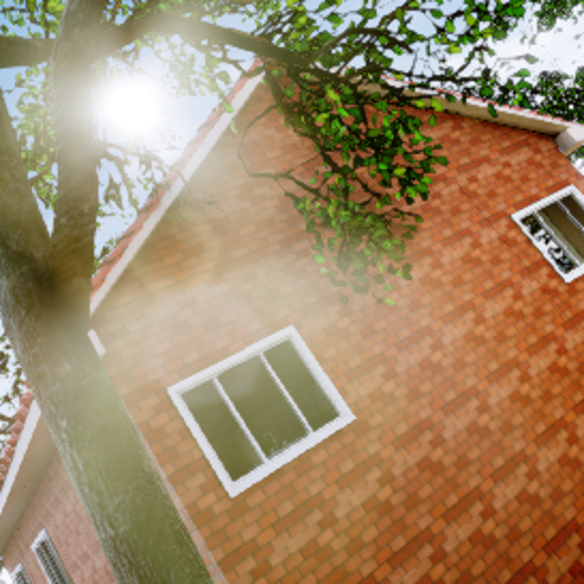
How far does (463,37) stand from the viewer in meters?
7.64

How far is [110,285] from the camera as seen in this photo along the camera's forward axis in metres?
7.67

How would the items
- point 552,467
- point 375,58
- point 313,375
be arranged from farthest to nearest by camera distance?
point 552,467
point 313,375
point 375,58

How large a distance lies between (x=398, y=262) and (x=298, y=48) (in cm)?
337

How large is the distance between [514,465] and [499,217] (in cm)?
430

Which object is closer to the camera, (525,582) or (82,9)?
(82,9)

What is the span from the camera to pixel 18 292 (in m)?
4.63

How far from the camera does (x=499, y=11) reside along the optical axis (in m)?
7.70

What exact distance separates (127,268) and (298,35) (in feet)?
10.9

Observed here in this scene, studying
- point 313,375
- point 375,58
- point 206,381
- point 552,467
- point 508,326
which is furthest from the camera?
point 508,326

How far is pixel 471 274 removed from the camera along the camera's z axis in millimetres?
10897

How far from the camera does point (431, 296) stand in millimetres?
10287

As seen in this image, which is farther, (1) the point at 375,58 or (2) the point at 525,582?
(2) the point at 525,582

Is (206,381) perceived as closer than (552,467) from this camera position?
Yes

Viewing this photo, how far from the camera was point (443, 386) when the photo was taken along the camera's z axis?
955cm

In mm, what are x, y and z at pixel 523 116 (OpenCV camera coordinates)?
(4034, -3185, 13192)

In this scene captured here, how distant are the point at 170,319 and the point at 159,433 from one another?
4.71ft

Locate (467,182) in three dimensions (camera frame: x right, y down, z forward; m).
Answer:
(2.80, -1.83, 12.00)

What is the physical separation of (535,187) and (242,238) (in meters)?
6.06

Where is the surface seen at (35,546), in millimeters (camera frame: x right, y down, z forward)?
(-5340, 5241, 13448)

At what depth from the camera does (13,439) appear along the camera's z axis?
9.05 m

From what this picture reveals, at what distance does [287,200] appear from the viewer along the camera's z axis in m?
9.99

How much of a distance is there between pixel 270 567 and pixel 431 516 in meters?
2.22
